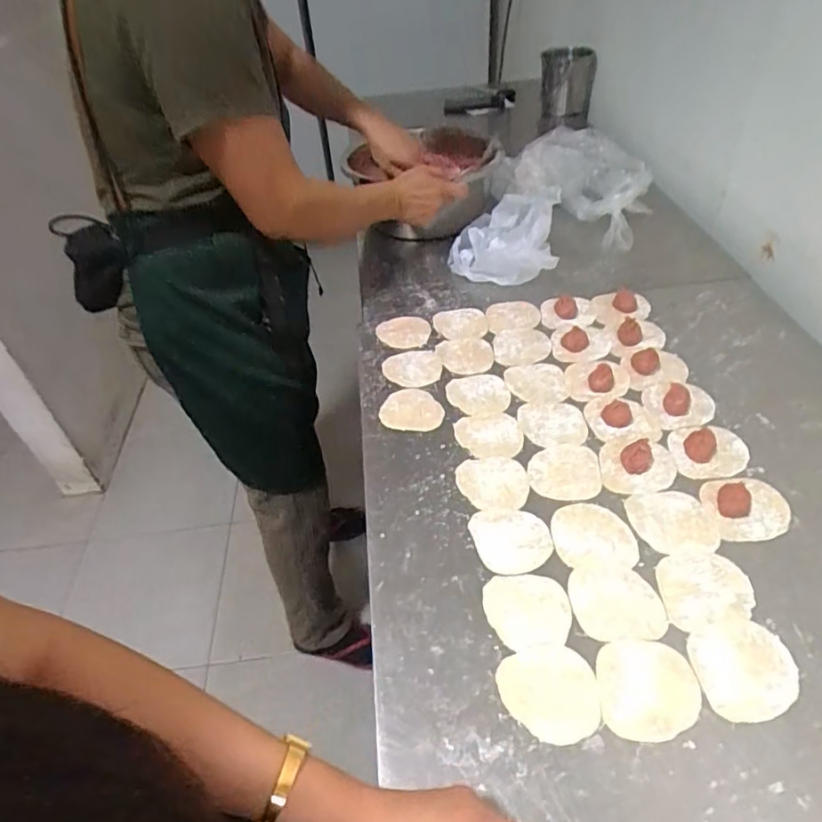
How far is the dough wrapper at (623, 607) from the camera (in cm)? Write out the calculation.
Opposite edges: (569, 602), (662, 603)
True size ≈ 8.4 cm
Size in pixels = √((662 − 569)² + (603 − 602)²) = 93 px
Focal length ≈ 580 px
Depth = focal length × true size / size in pixels = 580 × 8.4 / 93 = 52.4 cm
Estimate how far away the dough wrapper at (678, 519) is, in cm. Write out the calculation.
Opposite edges: (630, 524), (715, 519)
True size ≈ 8.6 cm
Size in pixels = √((715 − 630)² + (524 − 519)²) = 85 px
Depth = focal length × true size / size in pixels = 580 × 8.6 / 85 = 58.7 cm
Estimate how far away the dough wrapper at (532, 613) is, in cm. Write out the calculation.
Opposite edges: (484, 613), (571, 613)
True size ≈ 7.9 cm
Size in pixels = 571 − 484 = 87 px
Depth = focal length × true size / size in pixels = 580 × 7.9 / 87 = 52.7 cm
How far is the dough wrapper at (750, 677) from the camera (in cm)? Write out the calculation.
Opposite edges: (693, 668), (798, 669)
True size ≈ 8.6 cm
Size in pixels = √((798 − 693)² + (669 − 668)²) = 105 px
Depth = focal length × true size / size in pixels = 580 × 8.6 / 105 = 47.5 cm
